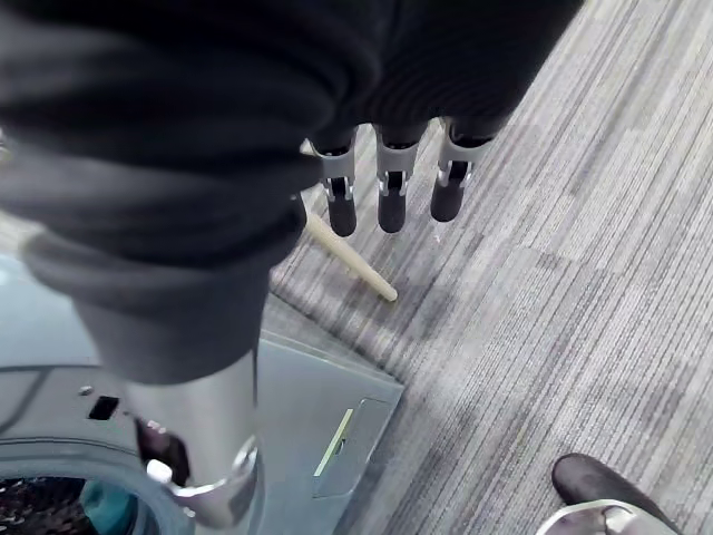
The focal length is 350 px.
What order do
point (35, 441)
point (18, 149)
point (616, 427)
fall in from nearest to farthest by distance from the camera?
point (18, 149) → point (35, 441) → point (616, 427)

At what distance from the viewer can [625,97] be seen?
556 mm

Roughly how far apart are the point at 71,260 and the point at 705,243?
63.6 centimetres

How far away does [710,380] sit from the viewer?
388 millimetres

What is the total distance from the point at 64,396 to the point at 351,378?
0.265 metres

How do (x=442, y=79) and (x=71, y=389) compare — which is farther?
(x=71, y=389)

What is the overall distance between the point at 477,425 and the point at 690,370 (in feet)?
0.813

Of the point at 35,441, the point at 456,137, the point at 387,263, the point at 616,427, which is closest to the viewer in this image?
the point at 456,137

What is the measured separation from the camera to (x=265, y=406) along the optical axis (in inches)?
12.34

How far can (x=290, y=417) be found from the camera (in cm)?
34.1

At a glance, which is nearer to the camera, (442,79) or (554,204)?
(442,79)

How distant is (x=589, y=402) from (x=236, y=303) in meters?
0.517

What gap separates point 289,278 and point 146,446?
2.280 ft

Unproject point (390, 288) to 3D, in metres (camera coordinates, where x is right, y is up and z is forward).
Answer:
(0.086, -0.006, 0.596)

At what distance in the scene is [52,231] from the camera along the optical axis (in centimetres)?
5.1

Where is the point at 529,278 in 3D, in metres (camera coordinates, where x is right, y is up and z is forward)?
(0.282, 0.010, 0.524)

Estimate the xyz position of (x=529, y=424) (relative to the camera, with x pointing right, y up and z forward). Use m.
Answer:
(0.246, -0.181, 0.457)

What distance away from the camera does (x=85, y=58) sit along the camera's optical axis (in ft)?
0.126

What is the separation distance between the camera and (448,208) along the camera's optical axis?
172 mm

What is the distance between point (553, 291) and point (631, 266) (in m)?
0.097

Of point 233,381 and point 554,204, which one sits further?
point 554,204

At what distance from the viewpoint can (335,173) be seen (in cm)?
15.2

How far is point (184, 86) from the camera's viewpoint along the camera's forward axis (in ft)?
0.140
